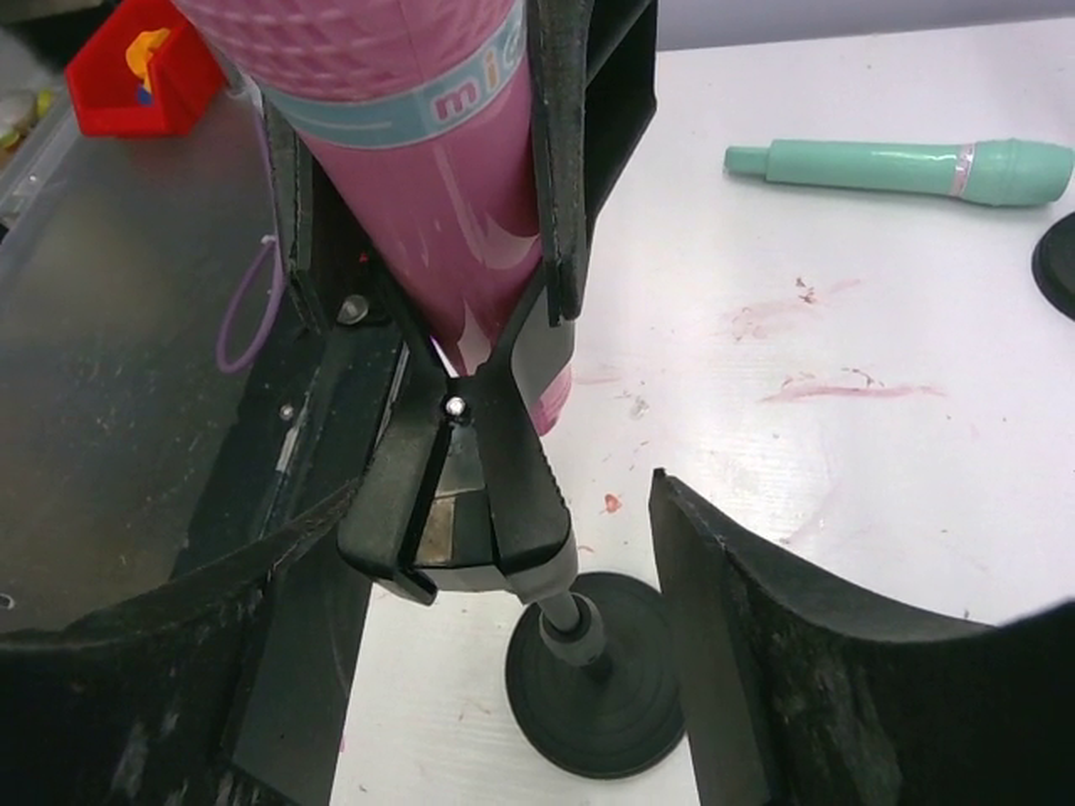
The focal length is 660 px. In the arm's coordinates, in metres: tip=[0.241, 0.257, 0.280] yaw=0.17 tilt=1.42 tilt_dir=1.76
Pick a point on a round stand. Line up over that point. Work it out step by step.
Round stand: pixel (610, 726)
Where the gripper would land: (515, 493)
Offset right in the image ≈ -0.001 m
Offset up in the image ≈ -0.024 m
Image right, in the arm's axes = (cos(yaw), sin(yaw)) = (cos(0.17), sin(0.17)) = (0.986, 0.169)
Image up, in the arm's axes = (-sin(yaw), cos(yaw)) = (-0.169, 0.986)
Move = offset right × image right + offset up × image up = -0.001 × (0.986, 0.169) + (-0.024) × (-0.169, 0.986) = (0.003, -0.024) m
Target = tip + move = (0.241, 0.257) + (0.003, -0.024) = (0.244, 0.233) m
Distance to move = √(0.003² + (-0.024)²) = 0.024 m
Lined up already (within 0.02 m)? 0.024 ≥ 0.02, so no
